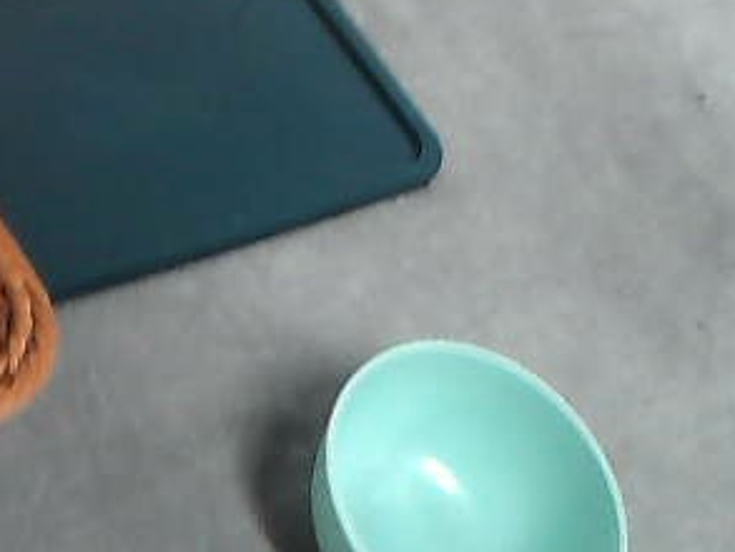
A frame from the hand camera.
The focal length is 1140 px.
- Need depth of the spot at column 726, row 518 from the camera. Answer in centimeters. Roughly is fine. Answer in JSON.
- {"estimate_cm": 52}
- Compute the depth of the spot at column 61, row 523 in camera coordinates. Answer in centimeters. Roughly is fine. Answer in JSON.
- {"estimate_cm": 38}
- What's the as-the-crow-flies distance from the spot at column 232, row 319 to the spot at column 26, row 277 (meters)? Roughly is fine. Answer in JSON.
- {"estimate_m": 0.12}
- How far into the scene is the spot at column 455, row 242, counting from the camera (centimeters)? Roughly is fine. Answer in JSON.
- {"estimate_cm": 55}
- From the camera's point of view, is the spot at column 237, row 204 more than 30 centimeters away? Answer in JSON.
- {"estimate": true}
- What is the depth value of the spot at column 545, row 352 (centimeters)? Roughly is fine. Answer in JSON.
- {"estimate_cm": 53}
